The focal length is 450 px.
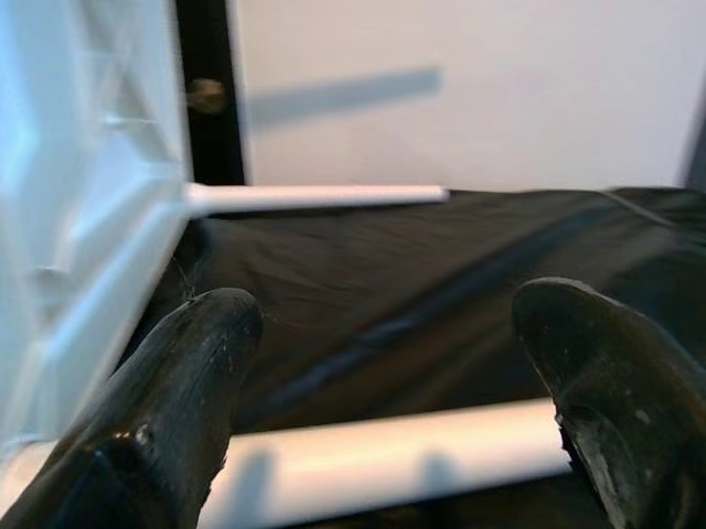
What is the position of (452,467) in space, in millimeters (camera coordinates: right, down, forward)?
(44, 93, 191)

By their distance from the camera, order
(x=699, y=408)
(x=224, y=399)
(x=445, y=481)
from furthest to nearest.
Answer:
(x=445, y=481) → (x=224, y=399) → (x=699, y=408)

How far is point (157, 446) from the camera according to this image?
60 millimetres

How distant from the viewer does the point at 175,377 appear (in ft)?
0.215

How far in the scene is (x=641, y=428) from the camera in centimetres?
6.3

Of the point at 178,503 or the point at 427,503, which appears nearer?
the point at 178,503

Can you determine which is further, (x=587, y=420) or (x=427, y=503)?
(x=427, y=503)

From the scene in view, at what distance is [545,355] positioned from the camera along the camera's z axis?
89 mm

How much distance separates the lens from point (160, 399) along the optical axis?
0.062 m

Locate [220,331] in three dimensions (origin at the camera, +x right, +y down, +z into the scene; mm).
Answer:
(-23, 13, 78)

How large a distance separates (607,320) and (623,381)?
11 mm

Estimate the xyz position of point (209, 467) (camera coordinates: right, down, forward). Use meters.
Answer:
(-0.024, 0.035, 0.073)

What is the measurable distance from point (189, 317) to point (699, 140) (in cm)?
96.0

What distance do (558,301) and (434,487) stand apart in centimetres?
14.0

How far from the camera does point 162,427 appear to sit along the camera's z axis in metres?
0.061

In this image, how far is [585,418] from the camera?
0.075 meters

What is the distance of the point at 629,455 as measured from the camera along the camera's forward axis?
66 millimetres

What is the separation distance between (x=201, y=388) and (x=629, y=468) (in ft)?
0.219

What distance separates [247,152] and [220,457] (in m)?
0.759

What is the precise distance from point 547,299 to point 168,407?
71 mm

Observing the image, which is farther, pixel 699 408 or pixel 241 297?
pixel 241 297

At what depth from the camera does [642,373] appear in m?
0.064

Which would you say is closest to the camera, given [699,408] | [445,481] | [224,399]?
[699,408]
